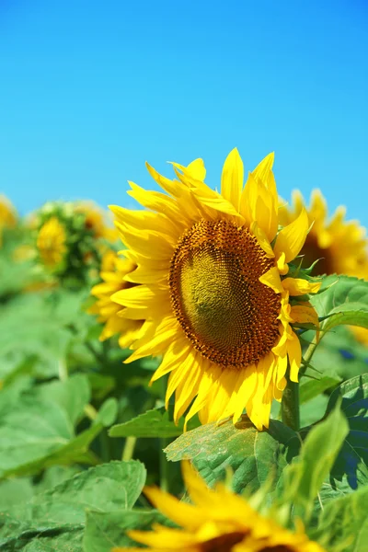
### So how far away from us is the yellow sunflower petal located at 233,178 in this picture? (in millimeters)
Close to 888 millimeters.

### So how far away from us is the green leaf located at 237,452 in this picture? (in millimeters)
Close to 818 millimeters.

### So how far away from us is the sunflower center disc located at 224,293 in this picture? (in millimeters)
Close to 914 millimeters.

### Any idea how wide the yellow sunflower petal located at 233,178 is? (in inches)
Maybe 0.7 inches.

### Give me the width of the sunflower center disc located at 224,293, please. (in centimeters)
13.4 centimeters

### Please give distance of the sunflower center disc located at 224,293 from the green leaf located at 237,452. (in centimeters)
About 15.7 centimeters apart.

